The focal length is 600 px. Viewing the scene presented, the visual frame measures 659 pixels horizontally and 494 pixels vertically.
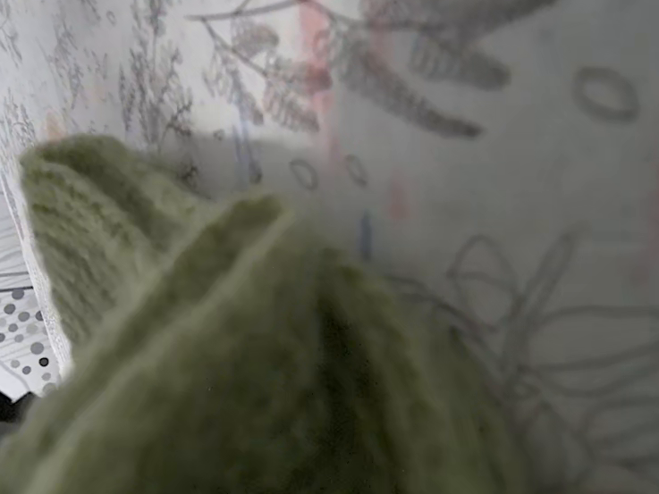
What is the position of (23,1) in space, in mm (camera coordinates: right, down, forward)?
(-122, -90, 236)

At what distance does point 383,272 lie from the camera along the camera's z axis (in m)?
0.086

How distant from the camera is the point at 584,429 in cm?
6.4

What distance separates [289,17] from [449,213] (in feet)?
0.120

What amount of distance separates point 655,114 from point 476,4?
0.020 meters

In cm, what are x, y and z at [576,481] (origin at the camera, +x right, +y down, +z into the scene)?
(2.5, 2.3, 6.7)

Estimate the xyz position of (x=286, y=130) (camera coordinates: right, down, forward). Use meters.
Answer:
(-0.008, -0.016, 0.098)

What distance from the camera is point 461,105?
0.225 feet

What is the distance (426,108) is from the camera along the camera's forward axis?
7.3 centimetres

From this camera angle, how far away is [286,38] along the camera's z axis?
0.301 ft

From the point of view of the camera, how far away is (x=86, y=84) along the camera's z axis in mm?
192

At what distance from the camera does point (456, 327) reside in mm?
76

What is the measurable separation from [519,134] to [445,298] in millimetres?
21

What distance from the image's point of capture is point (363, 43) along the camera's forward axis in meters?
0.079

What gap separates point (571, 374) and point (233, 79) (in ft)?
0.234

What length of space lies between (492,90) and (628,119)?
0.013 metres

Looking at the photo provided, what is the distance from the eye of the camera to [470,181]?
0.070 metres
